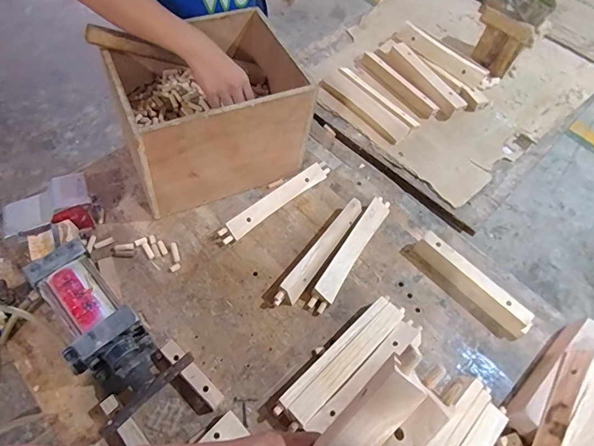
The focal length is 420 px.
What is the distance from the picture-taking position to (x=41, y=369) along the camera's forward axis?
0.631 m

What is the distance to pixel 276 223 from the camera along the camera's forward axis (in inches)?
33.18

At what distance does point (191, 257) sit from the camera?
0.774 metres

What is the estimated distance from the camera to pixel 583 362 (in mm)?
687

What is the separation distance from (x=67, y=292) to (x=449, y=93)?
3.088ft

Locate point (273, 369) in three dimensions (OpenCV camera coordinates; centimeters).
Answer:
(-4.1, 23.9, 69.5)

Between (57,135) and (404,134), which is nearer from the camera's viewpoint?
(404,134)

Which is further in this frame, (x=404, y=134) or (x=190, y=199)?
(x=404, y=134)

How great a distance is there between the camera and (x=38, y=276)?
61.5 cm

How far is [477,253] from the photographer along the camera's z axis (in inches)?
34.08

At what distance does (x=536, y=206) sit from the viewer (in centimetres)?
202.5

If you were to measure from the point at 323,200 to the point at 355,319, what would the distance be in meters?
0.277

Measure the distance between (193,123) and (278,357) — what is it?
40.6 centimetres

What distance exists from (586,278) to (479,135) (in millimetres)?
1205

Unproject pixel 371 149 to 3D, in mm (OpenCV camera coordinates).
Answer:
(167, -170, 981)

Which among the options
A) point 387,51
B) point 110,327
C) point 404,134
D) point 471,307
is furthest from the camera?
point 387,51

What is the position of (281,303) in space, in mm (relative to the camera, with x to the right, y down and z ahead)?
(-31, 144, 758)

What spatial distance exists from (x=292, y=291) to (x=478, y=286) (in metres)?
0.336

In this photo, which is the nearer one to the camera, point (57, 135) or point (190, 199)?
point (190, 199)

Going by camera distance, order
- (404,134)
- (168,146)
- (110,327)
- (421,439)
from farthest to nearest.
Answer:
1. (404,134)
2. (168,146)
3. (110,327)
4. (421,439)

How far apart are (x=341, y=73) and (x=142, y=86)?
1.587 ft

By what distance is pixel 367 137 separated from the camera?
3.264ft

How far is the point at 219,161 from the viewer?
754 millimetres
